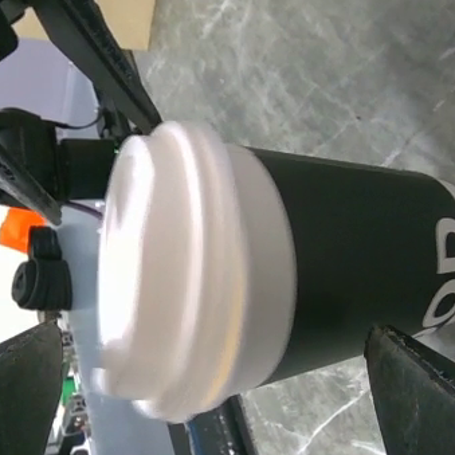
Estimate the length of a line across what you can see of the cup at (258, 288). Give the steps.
Real span ~ 11.6 cm
Edge pixels: (100, 253), (436, 328)
Apparent span = sqrt((436 - 100)**2 + (328 - 253)**2) = 344 px
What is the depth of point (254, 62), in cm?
32.4
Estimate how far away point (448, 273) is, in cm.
17.1
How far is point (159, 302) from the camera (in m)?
0.127
